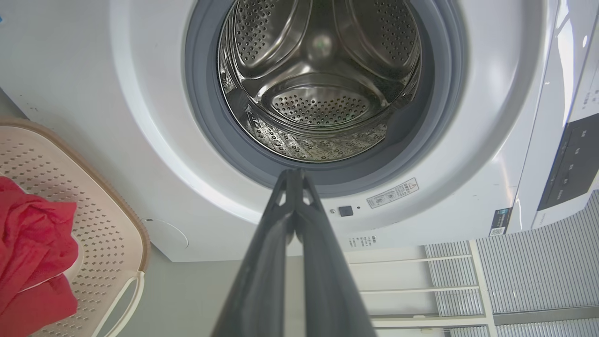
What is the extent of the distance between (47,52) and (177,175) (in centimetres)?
23.3

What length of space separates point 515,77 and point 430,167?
0.473 feet

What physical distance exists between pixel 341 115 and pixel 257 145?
1.285 ft

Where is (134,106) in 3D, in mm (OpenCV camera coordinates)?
(-230, -81, 318)

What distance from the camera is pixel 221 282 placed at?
748 mm

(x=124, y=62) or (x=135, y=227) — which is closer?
(x=124, y=62)

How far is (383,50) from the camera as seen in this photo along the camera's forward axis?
1.913 ft

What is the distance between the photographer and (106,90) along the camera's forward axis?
0.30 meters

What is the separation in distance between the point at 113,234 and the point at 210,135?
0.25m

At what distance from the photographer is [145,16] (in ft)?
0.86

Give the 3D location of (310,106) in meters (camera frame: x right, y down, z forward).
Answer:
(0.039, -0.179, 0.722)

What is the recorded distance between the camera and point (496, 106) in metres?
0.27

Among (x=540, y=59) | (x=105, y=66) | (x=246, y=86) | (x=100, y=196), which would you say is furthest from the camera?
(x=246, y=86)

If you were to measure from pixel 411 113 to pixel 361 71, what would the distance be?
0.36 metres

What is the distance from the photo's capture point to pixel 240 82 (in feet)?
2.26

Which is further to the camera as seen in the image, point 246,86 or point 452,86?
point 246,86

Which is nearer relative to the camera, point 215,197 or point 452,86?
point 452,86

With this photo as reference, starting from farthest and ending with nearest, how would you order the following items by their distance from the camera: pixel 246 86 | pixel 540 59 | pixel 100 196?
pixel 246 86 > pixel 100 196 > pixel 540 59

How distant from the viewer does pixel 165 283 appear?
56.7 cm

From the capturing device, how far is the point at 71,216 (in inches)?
13.55

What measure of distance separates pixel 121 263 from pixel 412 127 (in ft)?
1.69

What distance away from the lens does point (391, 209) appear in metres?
0.39

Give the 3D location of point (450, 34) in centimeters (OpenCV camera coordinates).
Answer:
(16.2, -13.7, 23.7)
